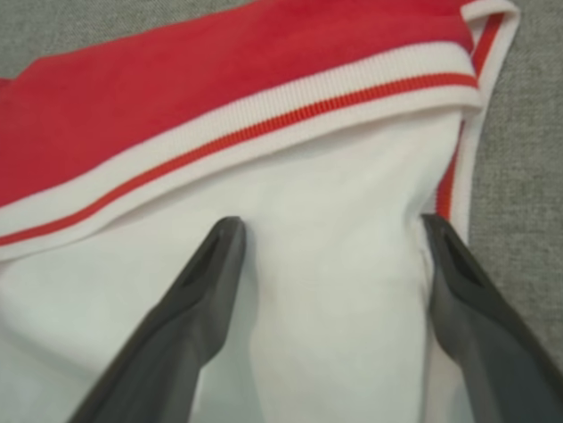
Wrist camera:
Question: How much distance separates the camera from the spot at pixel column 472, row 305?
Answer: 0.075m

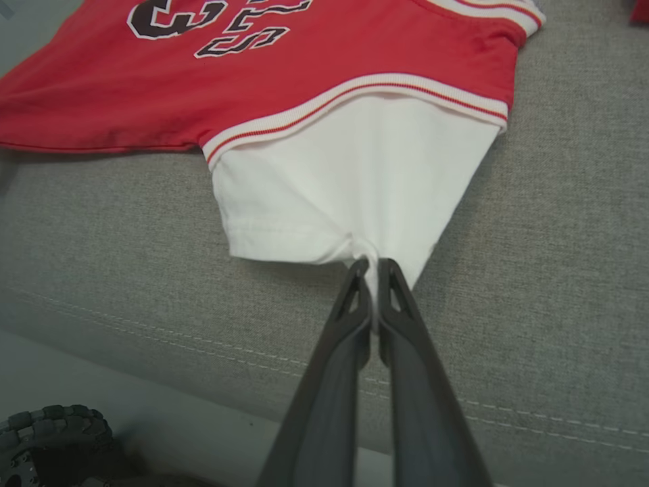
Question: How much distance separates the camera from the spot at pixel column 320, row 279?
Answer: 0.153m

